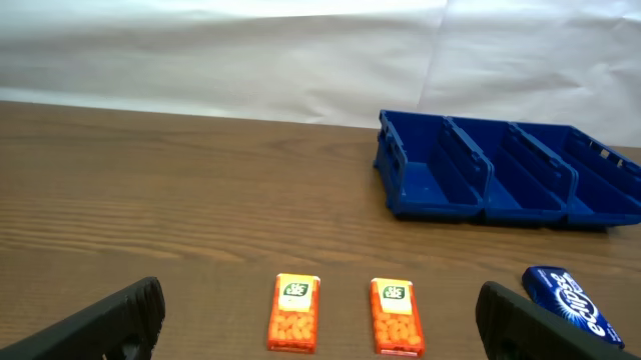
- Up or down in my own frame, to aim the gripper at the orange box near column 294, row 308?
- It's down in the gripper's frame.
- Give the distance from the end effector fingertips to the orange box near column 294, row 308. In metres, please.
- 0.180 metres from the fingertips.
